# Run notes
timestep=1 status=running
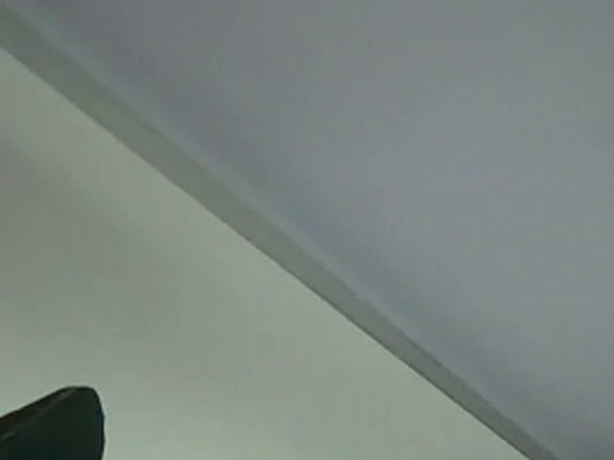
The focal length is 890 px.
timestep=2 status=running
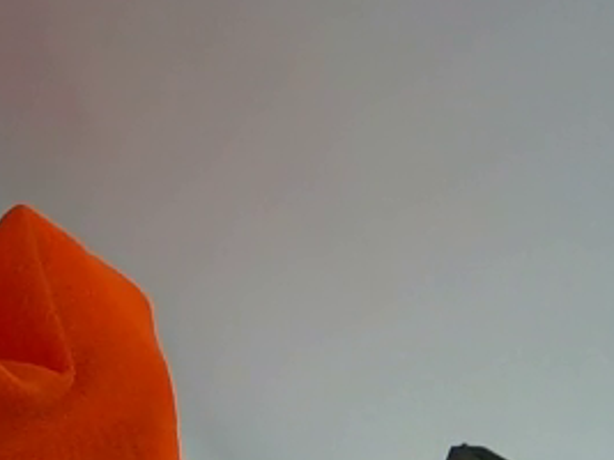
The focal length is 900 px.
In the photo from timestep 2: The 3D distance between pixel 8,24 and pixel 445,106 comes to 12.9 cm.
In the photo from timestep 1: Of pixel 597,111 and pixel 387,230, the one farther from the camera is pixel 387,230.
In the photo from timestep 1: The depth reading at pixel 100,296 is 43.3 cm.
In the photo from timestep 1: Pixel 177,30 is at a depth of 45.5 cm.
